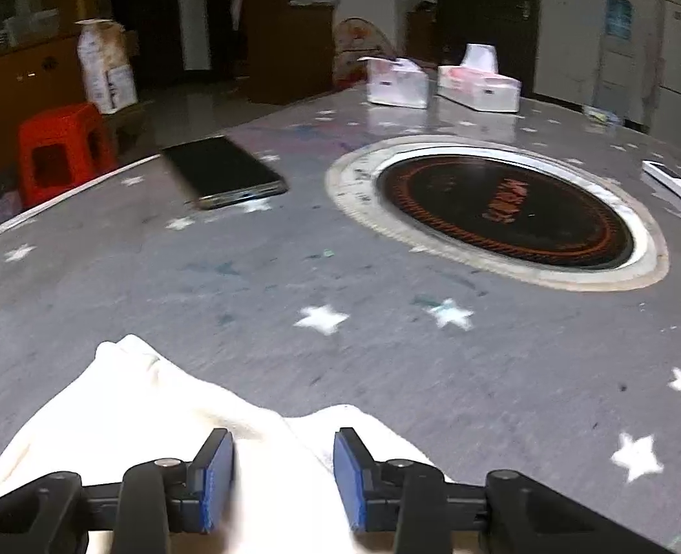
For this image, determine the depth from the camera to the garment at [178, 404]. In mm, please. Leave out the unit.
160
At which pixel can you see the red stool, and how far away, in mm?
[64, 146], 1620 millimeters
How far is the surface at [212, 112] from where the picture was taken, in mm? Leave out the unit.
3484
